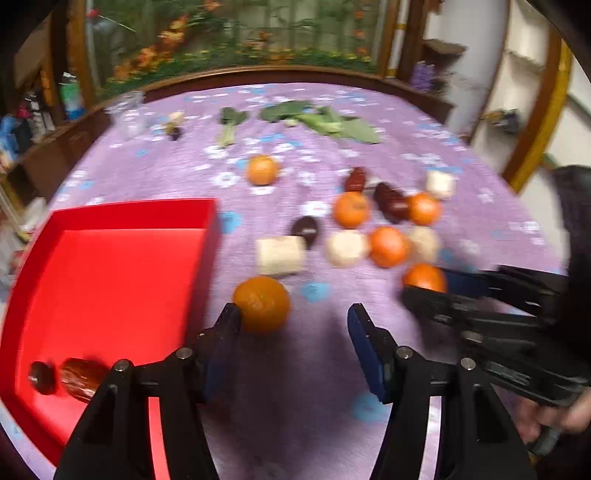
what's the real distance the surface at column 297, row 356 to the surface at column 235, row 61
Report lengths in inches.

53.4 inches

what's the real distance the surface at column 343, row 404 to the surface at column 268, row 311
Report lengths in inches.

3.0 inches

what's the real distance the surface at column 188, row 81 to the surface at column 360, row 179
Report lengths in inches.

46.6 inches

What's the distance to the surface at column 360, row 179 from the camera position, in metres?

0.215 metres

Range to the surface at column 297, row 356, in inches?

5.1 inches

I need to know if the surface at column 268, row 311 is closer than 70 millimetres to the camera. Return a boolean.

false

